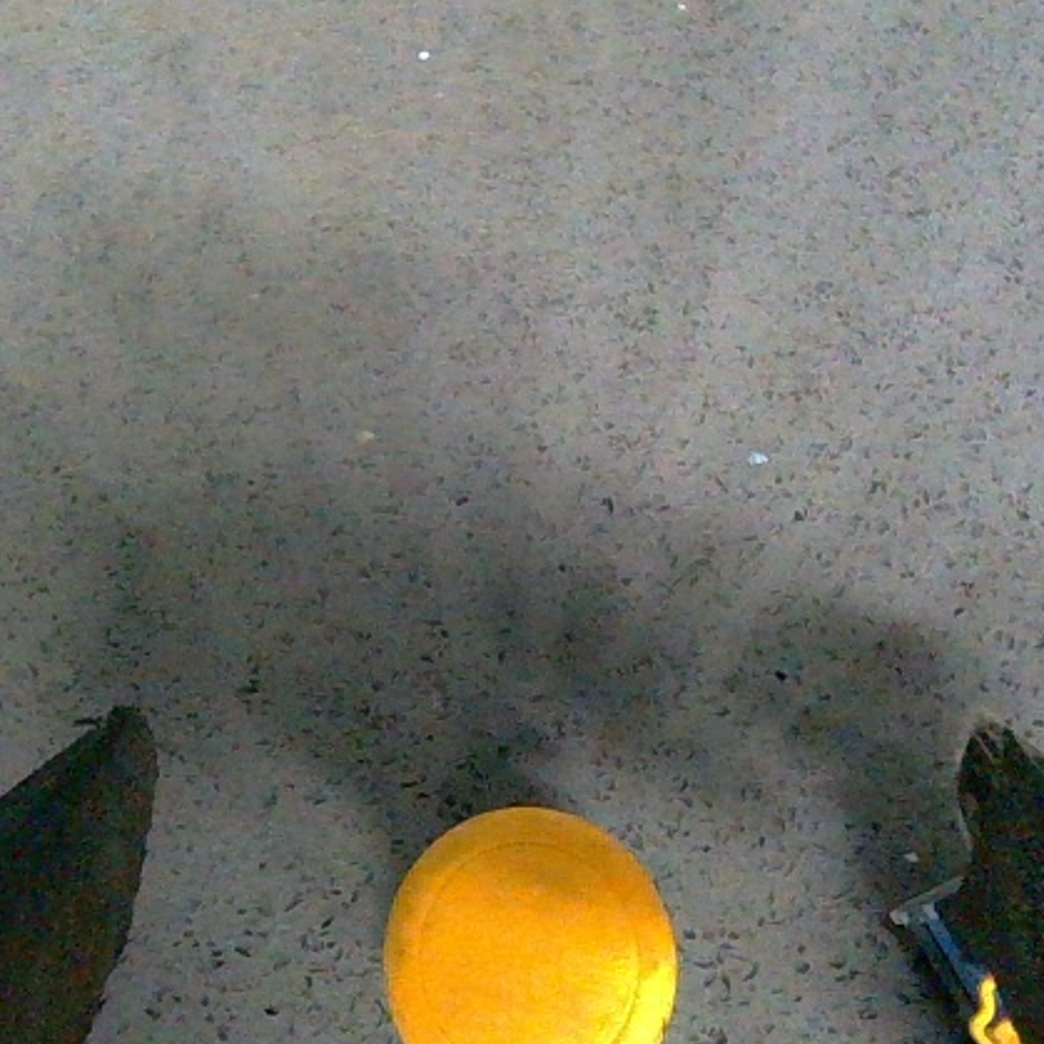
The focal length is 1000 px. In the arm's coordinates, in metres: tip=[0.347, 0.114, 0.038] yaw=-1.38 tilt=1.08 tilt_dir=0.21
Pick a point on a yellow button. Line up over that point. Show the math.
Yellow button: pixel (531, 960)
Spot straight below the gripper: (529, 843)
Offset right in the image ≈ 0.000 m
Offset up in the image ≈ -0.014 m
Image right, in the arm's axes = (cos(yaw), sin(yaw)) = (cos(-1.38), sin(-1.38)) = (0.190, -0.982)
Image up, in the arm's axes = (-sin(yaw), cos(yaw)) = (0.982, 0.190)
Move = offset right * image right + offset up * image up = 0.000 * (0.190, -0.982) + (-0.014) * (0.982, 0.190) = (-0.014, -0.003) m
Goal = tip + move = (0.347, 0.114) + (-0.014, -0.003) = (0.333, 0.111) m
Distance to move = sqrt((-0.014)^2 + (-0.003)^2) = 0.014 m
Lined up to begin with (within 0.02 m)? 0.014 < 0.02, so yes
